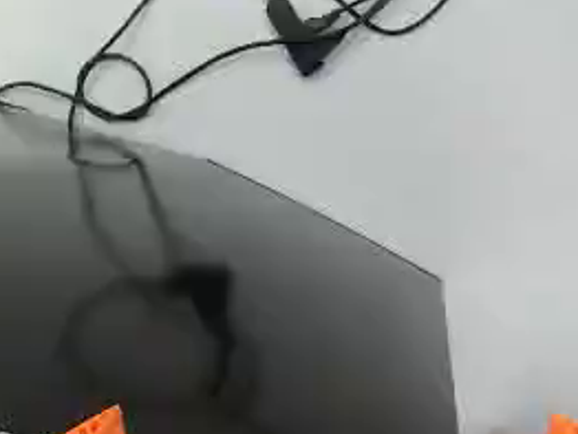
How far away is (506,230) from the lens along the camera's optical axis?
85.4cm

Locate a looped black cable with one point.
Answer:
[347,9]

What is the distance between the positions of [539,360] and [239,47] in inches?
28.79

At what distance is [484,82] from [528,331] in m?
0.413

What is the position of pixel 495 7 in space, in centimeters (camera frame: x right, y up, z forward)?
(31.3, 31.0, 83.9)

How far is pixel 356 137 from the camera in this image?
2.969ft

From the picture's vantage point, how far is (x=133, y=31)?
98.4cm

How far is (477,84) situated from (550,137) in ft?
0.463

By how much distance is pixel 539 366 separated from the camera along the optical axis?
85.2cm

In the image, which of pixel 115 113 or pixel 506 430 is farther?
pixel 115 113

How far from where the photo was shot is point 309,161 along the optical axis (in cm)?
92.6

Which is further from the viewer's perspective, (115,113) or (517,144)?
(115,113)

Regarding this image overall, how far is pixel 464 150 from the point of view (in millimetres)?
864

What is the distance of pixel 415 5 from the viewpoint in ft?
2.845

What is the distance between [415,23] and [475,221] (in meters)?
0.322

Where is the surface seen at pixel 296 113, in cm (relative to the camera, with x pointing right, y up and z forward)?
(1.6, 16.6, 92.6)

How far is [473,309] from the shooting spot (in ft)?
2.865
